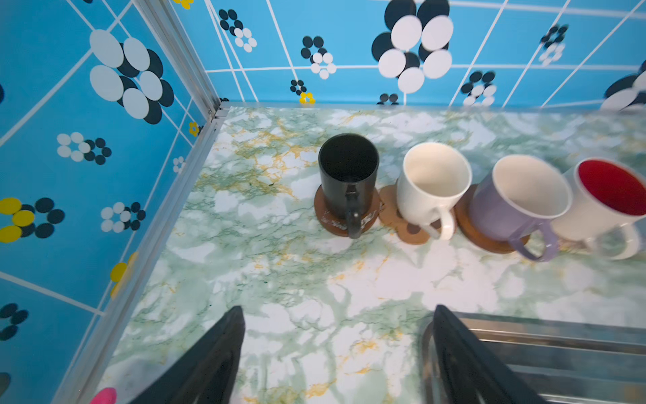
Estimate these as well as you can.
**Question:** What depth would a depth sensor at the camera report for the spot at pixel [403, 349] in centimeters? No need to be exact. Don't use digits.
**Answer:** Twenty-eight centimetres

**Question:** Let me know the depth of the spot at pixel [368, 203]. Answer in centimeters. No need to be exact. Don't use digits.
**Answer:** Thirty-four centimetres

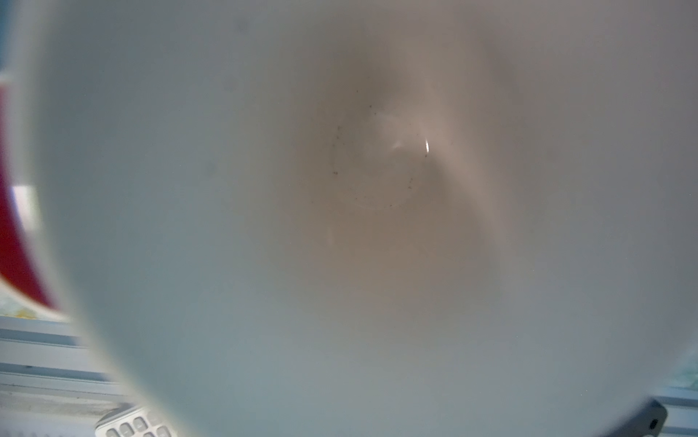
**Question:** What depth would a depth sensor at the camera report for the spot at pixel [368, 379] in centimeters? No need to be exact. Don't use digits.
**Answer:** Eight centimetres

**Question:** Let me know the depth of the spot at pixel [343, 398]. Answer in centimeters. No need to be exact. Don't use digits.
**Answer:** Six centimetres

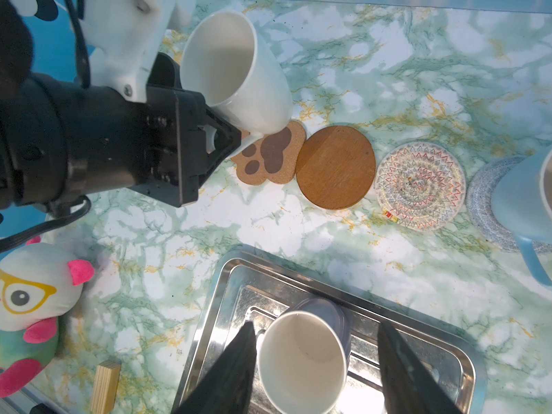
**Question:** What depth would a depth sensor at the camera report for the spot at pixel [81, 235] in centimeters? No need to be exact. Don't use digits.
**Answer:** Forty-seven centimetres

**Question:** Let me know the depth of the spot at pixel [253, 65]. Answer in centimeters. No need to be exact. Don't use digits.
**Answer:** Nineteen centimetres

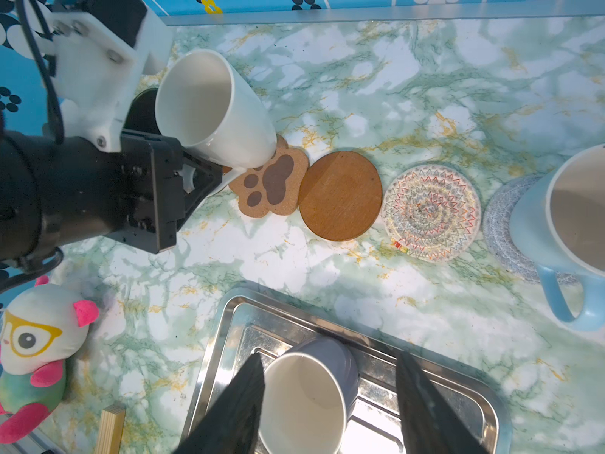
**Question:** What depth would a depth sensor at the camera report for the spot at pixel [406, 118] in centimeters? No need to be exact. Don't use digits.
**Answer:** Thirty-one centimetres

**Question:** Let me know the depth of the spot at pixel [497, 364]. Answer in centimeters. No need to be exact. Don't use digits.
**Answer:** Twenty-four centimetres

